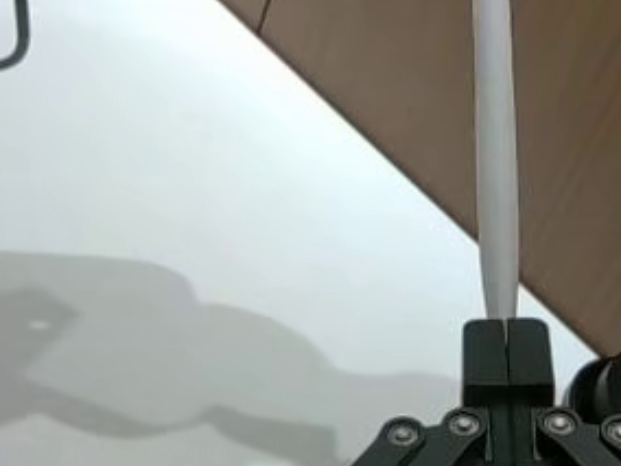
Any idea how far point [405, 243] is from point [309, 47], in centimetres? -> Around 21.9 centimetres.
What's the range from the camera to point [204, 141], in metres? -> I'd say 0.609 metres.
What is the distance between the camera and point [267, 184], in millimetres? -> 589 millimetres or so.
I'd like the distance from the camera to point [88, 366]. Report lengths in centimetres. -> Somewhere near 42.9 centimetres.
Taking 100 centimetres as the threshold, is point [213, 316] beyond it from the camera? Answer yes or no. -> no
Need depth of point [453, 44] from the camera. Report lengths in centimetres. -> About 59.0 centimetres.
